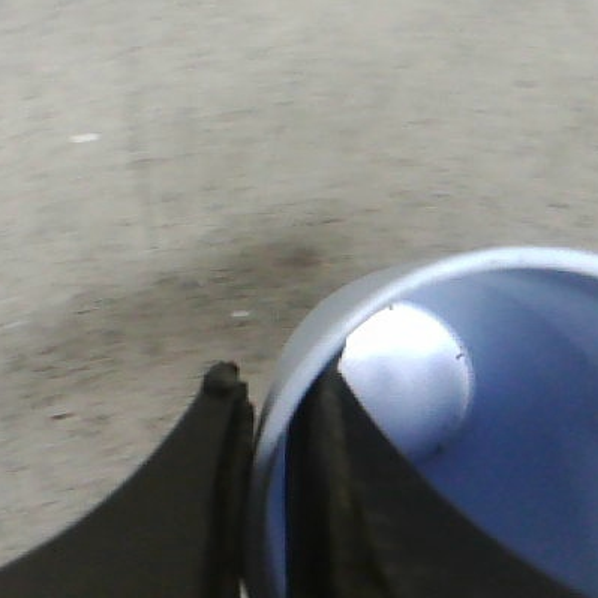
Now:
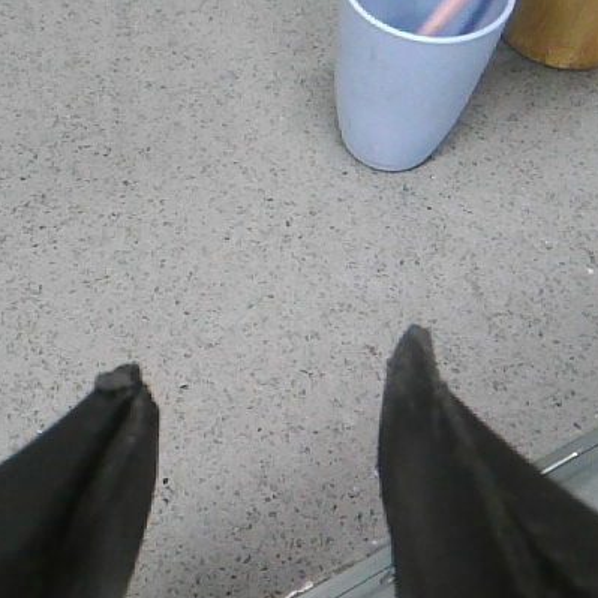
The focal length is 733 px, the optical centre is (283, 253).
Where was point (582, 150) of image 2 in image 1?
out of view
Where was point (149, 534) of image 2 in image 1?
out of view
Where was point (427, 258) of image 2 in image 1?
out of view
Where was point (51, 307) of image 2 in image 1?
out of view
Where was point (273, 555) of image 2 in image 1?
out of view
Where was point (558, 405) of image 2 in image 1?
out of view
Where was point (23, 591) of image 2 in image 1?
on the gripper
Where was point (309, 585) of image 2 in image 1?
out of view
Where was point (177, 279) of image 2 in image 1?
out of view
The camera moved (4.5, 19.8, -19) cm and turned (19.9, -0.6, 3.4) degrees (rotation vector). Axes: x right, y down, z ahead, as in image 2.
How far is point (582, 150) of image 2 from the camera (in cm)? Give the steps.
Match in image 1: out of view, so can't triangulate
Depth by eye ≈ 42.0 cm
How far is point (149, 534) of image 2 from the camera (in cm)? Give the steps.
Match in image 1: out of view, so can't triangulate
Depth by eye ≈ 30.0 cm
